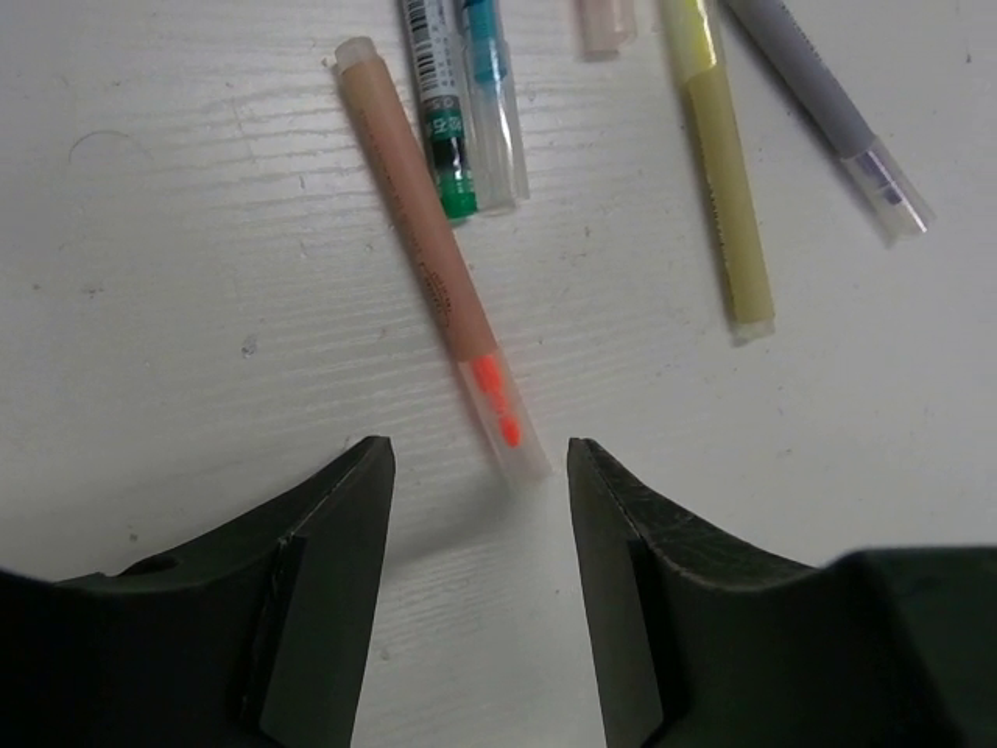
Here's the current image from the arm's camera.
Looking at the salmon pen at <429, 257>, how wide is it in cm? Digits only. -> 1.2
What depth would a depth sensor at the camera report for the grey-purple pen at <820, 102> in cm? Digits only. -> 19.2
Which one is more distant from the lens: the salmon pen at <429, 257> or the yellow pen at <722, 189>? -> yellow pen
